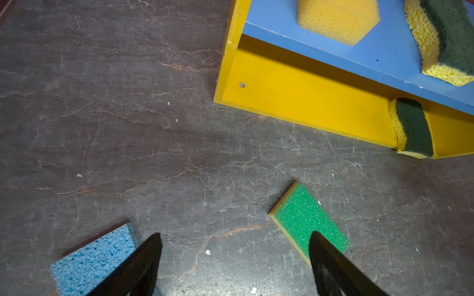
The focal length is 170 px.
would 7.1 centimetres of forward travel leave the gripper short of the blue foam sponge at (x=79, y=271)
no
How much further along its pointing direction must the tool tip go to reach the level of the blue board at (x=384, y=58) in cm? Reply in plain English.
The blue board at (x=384, y=58): 14.3 centimetres.
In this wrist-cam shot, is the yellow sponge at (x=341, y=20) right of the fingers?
yes
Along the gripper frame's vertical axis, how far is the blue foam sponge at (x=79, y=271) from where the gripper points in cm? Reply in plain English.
A correction of 10.5 centimetres down.
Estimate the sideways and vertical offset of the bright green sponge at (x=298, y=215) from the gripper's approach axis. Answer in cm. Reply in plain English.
Aligning the claw with the bright green sponge at (x=298, y=215) in gripper coordinates takes 9.4 centimetres right and 10.9 centimetres down.
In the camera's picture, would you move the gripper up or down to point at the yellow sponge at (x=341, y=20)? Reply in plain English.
It has to go up to point at the yellow sponge at (x=341, y=20).
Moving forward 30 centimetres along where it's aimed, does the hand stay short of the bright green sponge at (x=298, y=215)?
no
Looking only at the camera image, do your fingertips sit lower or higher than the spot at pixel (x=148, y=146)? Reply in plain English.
The fingertips are lower in the camera image.
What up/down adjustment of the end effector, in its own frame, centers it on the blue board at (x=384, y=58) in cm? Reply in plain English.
Around 8.7 centimetres up, I think.
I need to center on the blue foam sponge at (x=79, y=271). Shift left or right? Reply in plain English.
left
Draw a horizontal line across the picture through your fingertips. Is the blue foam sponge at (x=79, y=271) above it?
No.
